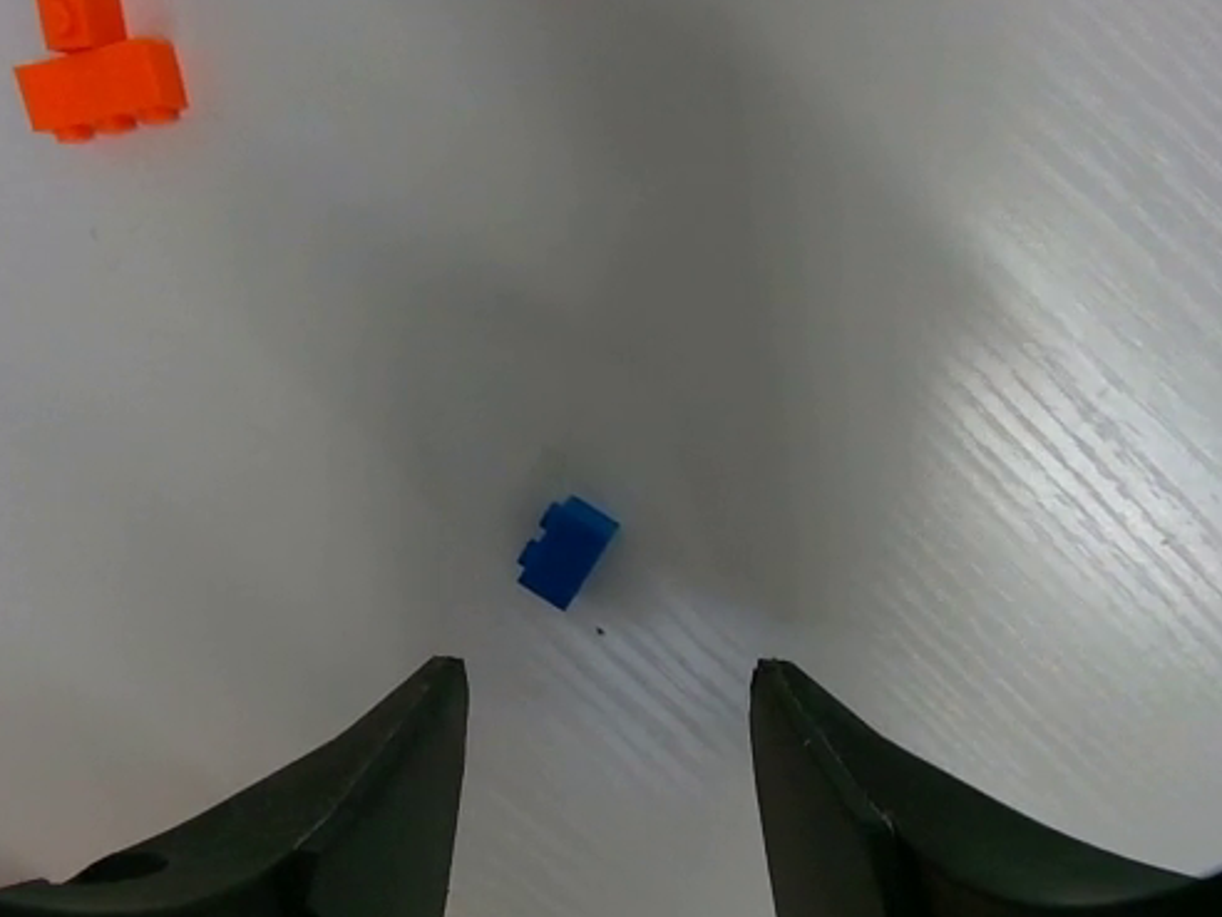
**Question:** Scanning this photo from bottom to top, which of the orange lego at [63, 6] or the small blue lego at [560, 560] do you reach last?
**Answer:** The orange lego

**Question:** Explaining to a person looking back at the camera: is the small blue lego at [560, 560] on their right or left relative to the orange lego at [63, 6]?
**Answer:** Left

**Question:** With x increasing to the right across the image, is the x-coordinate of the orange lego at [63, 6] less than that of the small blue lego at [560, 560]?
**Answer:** Yes

